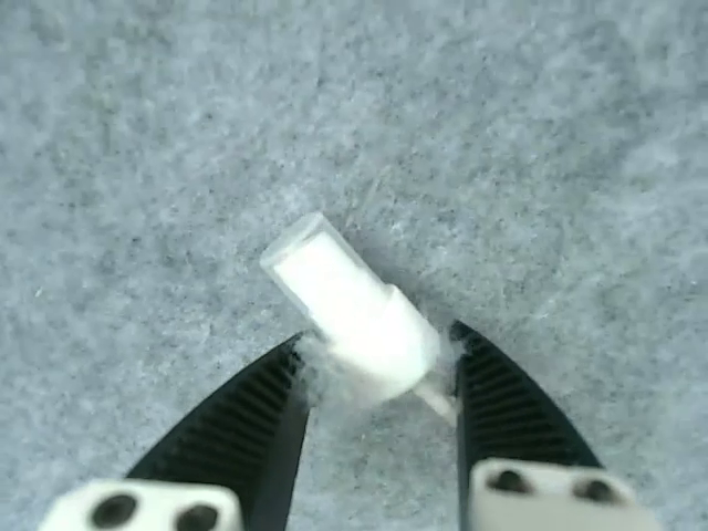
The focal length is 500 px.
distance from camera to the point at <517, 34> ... 9.9 cm
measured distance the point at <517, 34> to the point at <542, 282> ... 6.2 cm
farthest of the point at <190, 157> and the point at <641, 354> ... the point at <641, 354>
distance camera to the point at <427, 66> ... 10.2 cm
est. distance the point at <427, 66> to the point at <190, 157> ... 5.5 cm
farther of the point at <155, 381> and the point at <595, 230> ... the point at <155, 381>
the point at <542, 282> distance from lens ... 13.1 cm
